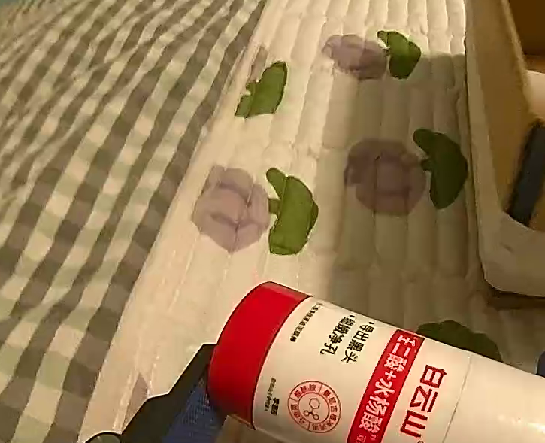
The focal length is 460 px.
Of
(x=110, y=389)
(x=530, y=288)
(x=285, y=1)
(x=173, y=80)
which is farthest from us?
(x=285, y=1)

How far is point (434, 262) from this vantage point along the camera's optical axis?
19.2 centimetres

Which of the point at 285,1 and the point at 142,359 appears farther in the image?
the point at 285,1

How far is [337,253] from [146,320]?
3.56 inches

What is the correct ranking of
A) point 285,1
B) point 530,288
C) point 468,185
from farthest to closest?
point 285,1
point 468,185
point 530,288

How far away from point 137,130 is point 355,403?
0.553ft

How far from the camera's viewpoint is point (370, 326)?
96 millimetres

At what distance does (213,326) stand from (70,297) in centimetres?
5.0

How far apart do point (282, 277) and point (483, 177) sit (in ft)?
0.286

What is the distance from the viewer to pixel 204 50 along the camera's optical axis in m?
0.257

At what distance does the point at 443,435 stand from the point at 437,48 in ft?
0.874

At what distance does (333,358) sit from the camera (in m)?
0.089

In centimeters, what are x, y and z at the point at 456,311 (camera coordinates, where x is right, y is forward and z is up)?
(7.5, 17.8, -3.8)

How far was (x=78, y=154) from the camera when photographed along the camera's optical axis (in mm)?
189

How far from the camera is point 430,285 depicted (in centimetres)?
18.6

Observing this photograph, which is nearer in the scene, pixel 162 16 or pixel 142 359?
pixel 142 359

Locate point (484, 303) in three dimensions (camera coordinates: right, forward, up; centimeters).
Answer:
(8.9, 18.0, -3.5)

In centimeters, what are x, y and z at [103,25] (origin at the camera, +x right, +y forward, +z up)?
(-13.6, 31.4, 14.5)

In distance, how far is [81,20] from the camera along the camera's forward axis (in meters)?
0.310

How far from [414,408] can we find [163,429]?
0.161 ft

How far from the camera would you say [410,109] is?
0.247 meters

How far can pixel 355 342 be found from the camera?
3.59 inches

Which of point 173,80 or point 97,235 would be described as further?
point 173,80
